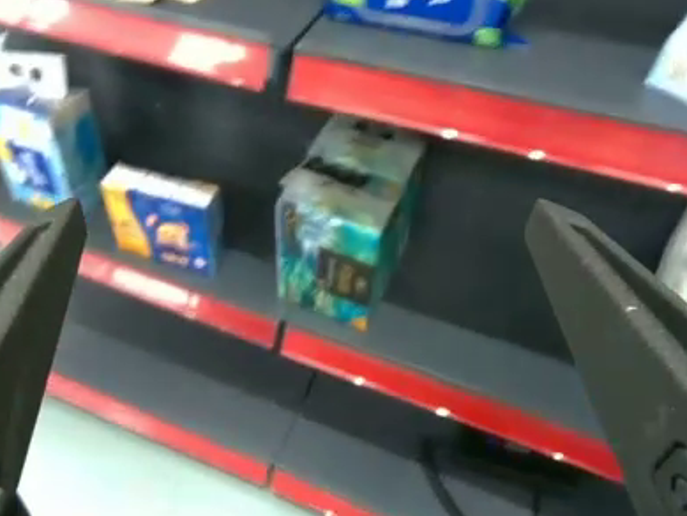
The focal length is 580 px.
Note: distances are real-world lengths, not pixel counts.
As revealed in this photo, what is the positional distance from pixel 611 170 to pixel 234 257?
0.512m

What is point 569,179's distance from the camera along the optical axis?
788mm

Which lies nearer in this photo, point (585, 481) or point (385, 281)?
point (385, 281)

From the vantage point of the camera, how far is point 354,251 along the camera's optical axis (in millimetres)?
677

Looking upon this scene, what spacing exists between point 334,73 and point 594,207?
0.460 meters

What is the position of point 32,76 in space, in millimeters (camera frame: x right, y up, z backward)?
(-423, 247, -731)

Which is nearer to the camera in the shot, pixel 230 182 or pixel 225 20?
pixel 225 20

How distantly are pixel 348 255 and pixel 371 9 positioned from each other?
0.275m

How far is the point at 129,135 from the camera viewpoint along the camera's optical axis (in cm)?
94.2

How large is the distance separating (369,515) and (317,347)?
14.30 inches

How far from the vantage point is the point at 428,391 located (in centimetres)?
74.4

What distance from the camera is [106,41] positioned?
53.0 centimetres

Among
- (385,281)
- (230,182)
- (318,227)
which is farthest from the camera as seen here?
(230,182)

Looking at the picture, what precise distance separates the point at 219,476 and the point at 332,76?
2.610ft

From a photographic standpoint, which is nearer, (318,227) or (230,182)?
(318,227)

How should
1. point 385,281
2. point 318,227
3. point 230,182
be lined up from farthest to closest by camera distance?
point 230,182, point 385,281, point 318,227

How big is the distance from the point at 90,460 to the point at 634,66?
0.999 m

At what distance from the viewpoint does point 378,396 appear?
109.1 cm

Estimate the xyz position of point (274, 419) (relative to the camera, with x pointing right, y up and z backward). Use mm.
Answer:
(-124, -286, -1024)

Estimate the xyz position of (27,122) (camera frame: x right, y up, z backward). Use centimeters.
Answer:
(-42.2, 18.0, -71.8)

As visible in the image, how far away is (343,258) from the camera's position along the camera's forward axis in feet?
2.262

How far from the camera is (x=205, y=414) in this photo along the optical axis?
100.7 cm

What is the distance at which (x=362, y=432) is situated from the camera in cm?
103.9
